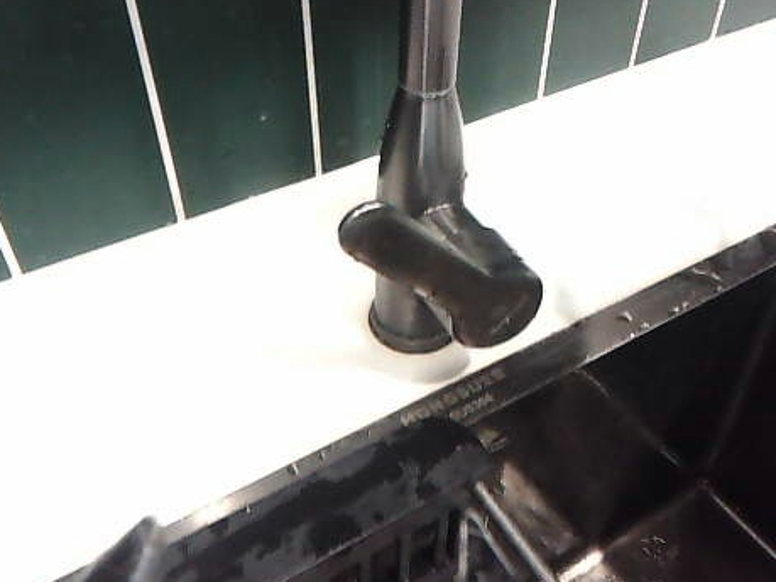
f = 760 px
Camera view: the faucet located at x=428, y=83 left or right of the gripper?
Right.
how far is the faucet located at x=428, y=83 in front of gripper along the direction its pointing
9.3 inches.
